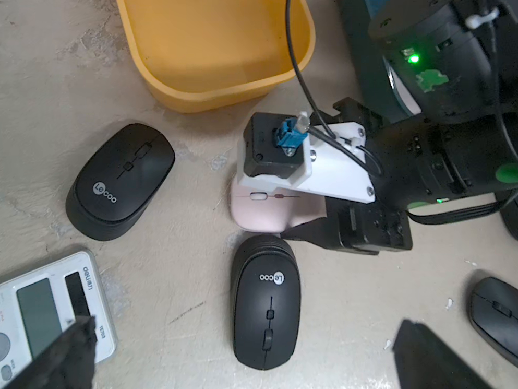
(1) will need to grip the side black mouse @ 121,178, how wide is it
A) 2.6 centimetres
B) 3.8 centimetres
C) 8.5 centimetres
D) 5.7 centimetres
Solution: D)
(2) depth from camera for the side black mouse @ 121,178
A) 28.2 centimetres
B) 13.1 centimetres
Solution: A)
